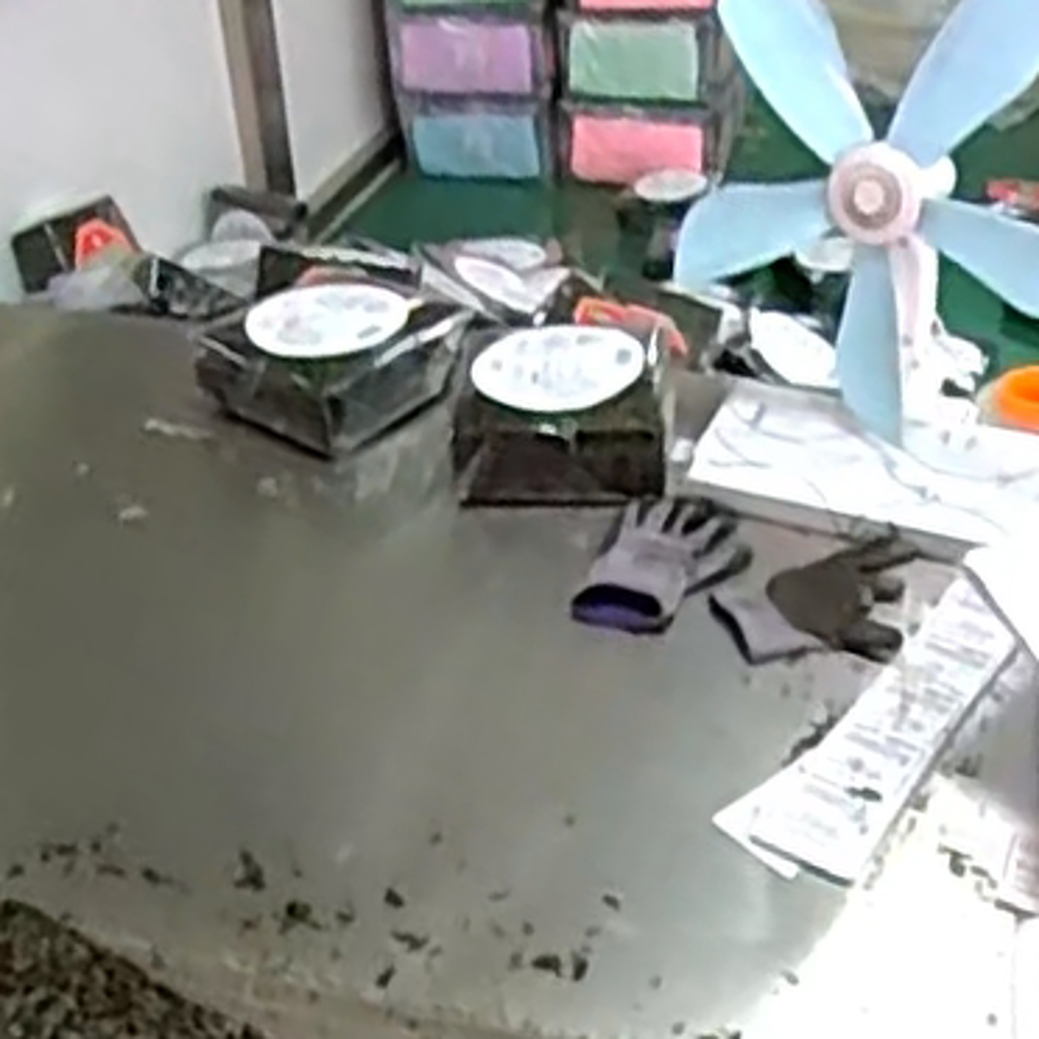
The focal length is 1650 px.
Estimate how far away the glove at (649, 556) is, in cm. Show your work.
Edge pixels: (578, 622), (726, 509)
Real size ≈ 15.2 cm
Size in pixels = sqrt((726 - 578)^2 + (622 - 509)^2) = 186 px
Depth = focal length * real size / size in pixels = 1650 * 15.2 / 186 = 134.8 cm
